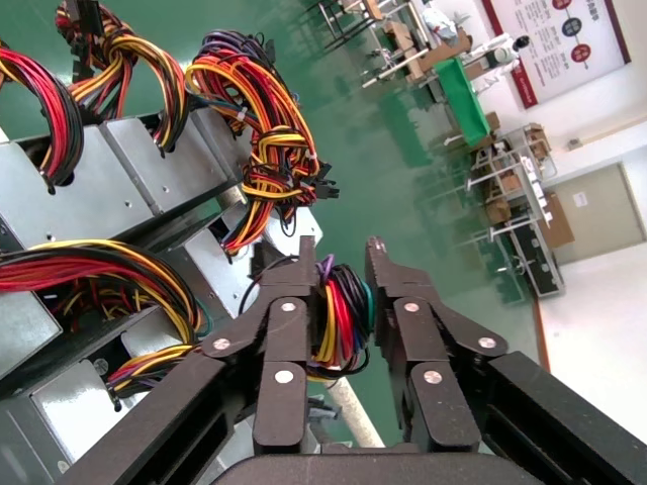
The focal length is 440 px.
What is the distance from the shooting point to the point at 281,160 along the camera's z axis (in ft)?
0.991

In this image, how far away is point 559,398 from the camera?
85 mm

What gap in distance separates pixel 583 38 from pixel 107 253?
6.552 meters

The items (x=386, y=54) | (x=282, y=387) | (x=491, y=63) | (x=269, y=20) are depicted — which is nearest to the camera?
(x=282, y=387)

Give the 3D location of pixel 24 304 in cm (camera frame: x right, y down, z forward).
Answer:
(-13.2, 2.7, 18.9)

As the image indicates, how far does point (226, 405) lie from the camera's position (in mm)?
97

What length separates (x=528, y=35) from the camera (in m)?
5.435

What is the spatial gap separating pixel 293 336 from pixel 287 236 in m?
0.270

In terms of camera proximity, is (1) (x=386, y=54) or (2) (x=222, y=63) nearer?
(2) (x=222, y=63)

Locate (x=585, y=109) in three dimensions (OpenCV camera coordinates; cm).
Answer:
(333.3, -169.1, 567.8)

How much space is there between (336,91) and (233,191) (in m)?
2.897

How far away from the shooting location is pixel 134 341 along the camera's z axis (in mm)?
247

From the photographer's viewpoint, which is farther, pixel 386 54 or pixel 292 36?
pixel 386 54

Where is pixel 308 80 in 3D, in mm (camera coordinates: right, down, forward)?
(-92, -1002, 2729)

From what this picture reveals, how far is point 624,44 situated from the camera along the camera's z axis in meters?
5.285

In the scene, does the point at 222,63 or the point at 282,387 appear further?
the point at 222,63

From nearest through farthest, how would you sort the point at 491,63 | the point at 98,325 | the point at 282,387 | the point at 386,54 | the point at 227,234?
1. the point at 282,387
2. the point at 98,325
3. the point at 227,234
4. the point at 386,54
5. the point at 491,63

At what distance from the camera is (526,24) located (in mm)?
5380

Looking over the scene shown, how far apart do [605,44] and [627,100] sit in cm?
75.5

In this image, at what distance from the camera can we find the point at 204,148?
1.056 ft

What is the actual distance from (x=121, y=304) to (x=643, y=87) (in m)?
6.873

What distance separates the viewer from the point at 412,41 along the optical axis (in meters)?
3.869

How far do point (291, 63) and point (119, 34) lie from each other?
97.32 inches
